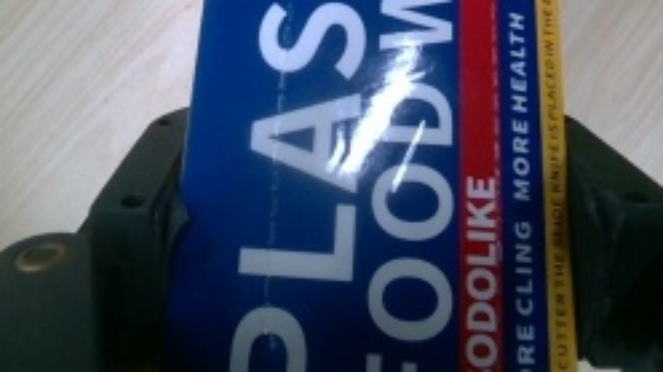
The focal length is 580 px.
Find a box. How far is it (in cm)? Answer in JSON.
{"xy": [370, 301], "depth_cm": 7.9}
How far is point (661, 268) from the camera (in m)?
0.07
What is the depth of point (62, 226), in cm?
25.2
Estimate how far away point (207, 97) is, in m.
0.09
